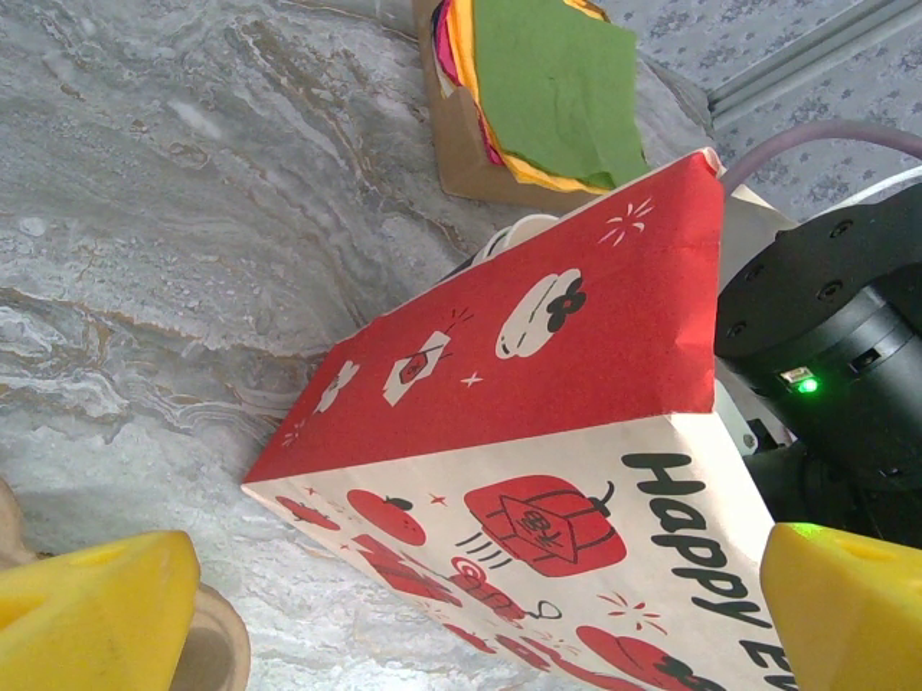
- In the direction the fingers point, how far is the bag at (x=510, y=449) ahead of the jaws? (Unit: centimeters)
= 5.1
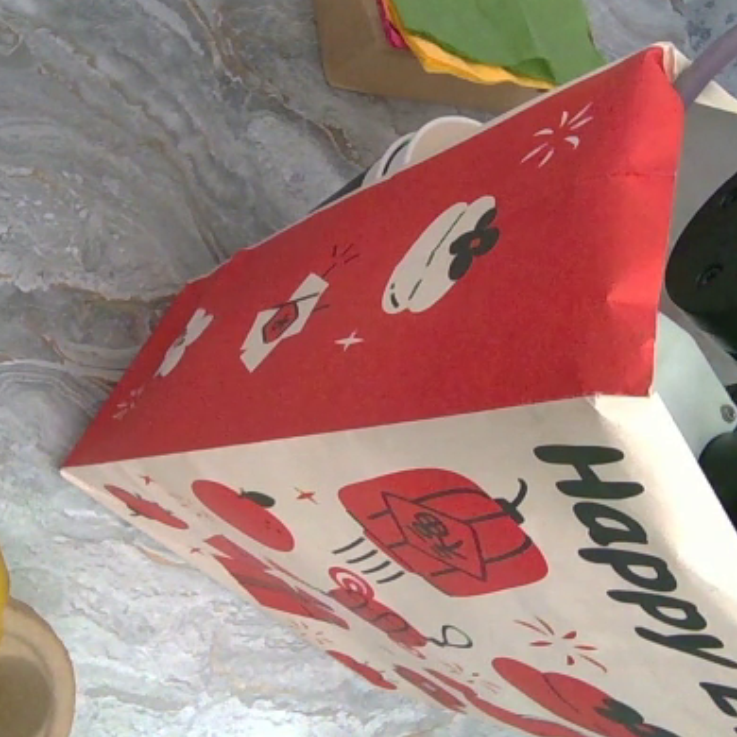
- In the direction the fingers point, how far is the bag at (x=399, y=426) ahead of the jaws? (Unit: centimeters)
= 5.1
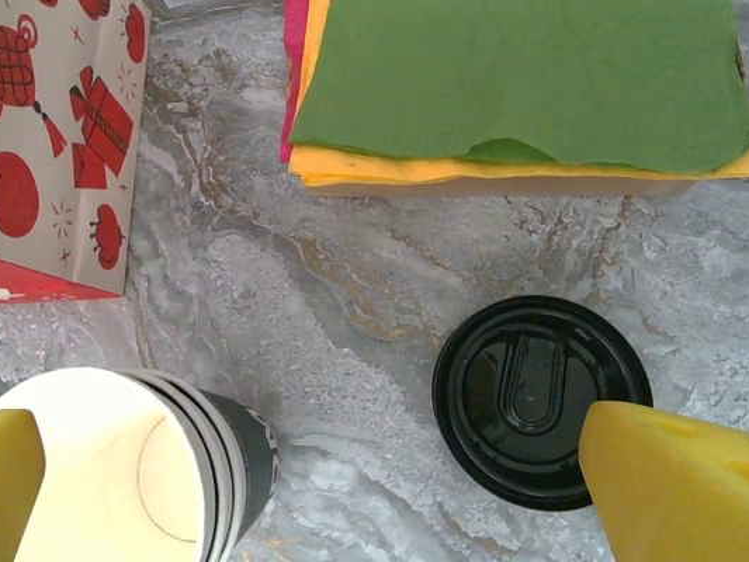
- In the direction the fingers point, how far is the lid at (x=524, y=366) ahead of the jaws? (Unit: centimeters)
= 13.3
